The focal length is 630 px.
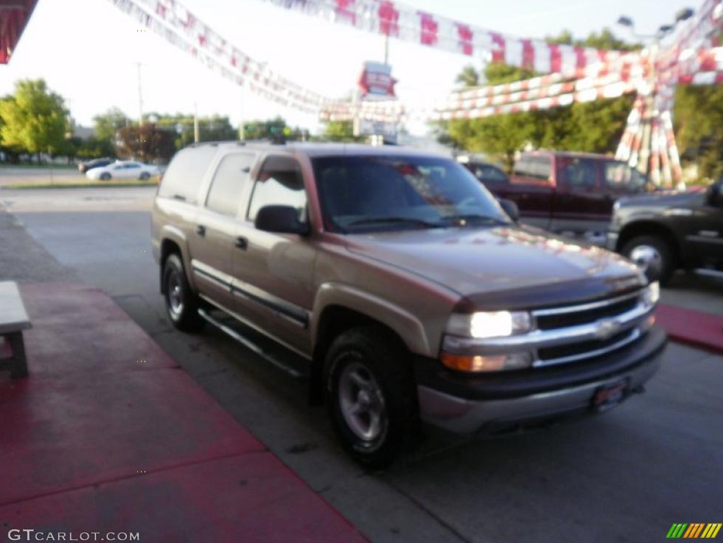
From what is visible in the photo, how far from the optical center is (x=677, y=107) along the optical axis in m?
27.6

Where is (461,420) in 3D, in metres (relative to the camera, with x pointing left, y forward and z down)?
(-0.48, 3.00, 0.71)

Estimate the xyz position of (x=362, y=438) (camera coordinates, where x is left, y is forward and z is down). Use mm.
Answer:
(-4, 3617, 961)

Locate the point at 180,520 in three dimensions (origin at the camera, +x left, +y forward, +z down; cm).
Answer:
(88, 307, 121)

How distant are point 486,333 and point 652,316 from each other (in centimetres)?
149

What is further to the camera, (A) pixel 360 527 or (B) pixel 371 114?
(B) pixel 371 114

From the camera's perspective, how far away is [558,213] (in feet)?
40.5

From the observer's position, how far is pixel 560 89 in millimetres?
20927

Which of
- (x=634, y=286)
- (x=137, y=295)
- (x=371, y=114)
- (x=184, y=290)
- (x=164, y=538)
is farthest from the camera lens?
(x=371, y=114)

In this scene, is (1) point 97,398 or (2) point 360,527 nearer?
(2) point 360,527

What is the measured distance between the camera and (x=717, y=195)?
23.8 ft

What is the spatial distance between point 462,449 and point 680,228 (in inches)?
220

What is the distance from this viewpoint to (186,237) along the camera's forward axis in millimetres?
5780

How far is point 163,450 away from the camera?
3.77 m

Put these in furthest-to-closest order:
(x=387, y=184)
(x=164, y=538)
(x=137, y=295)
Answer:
(x=137, y=295) > (x=387, y=184) > (x=164, y=538)

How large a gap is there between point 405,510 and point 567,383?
1064mm

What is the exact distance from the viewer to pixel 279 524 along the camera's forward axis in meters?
3.06

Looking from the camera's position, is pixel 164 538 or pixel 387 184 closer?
pixel 164 538

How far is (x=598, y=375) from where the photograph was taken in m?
3.23

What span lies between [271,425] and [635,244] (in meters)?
6.34

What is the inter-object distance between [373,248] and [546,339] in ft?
3.61

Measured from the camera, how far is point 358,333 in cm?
350

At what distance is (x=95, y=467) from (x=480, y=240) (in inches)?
102
